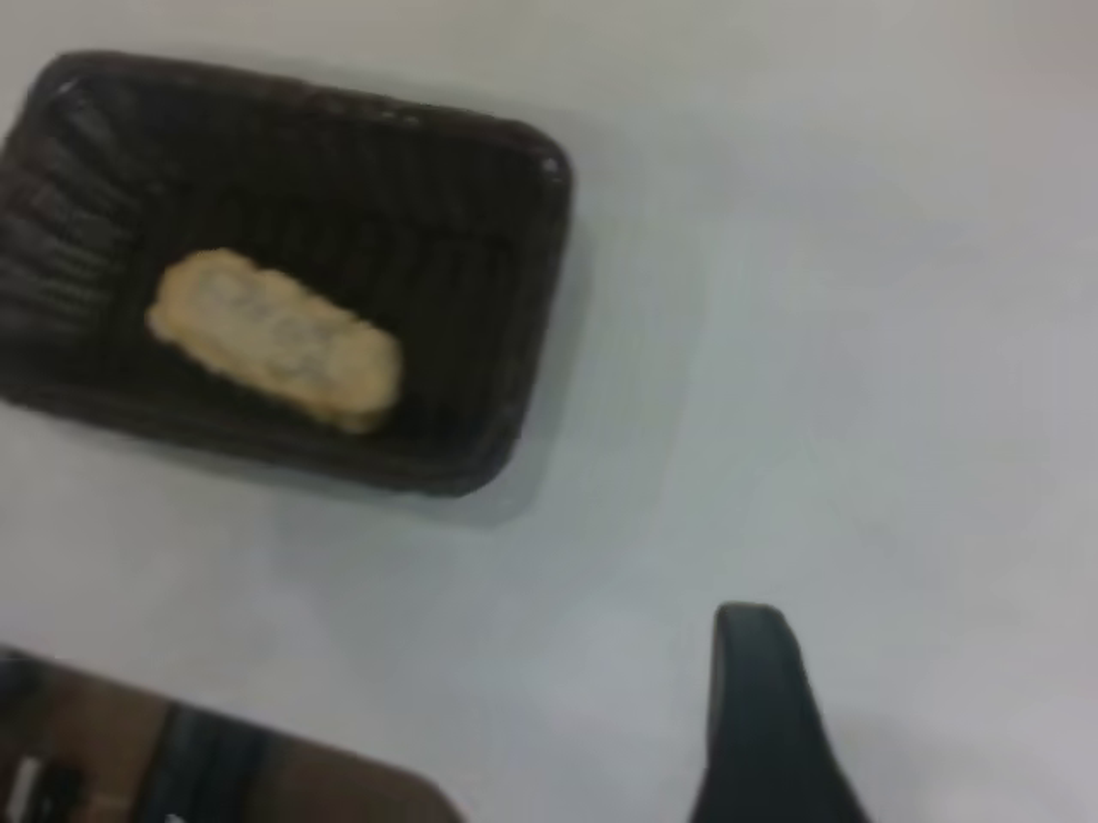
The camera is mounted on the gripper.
> The bread less wide than 1 inch?
no
> Give an estimate of the overall length of the bread. A rough figure will do. Tell me briefly.
The real-world length of the bread comes to approximately 6 inches.
> What depth would a depth sensor at the camera report for the bread? A rough figure will do. Tell me briefly.
The bread lies at roughly 22 inches from the camera.
> Find the distance between the basket and the camera. A rough figure will do. Tell me briefly.
The basket sits 24 inches from the camera.
